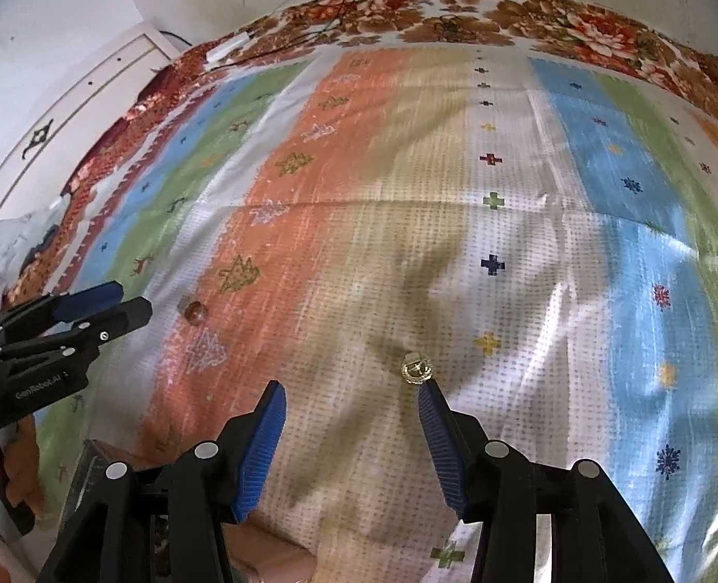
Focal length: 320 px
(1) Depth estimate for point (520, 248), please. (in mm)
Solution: 200
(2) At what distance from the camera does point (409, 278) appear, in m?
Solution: 0.210
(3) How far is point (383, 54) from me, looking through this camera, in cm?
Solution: 44.0
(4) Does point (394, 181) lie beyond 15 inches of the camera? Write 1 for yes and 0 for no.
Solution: 0
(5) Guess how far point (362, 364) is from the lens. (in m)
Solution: 0.188
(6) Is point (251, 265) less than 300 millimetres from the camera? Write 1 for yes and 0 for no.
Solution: 1
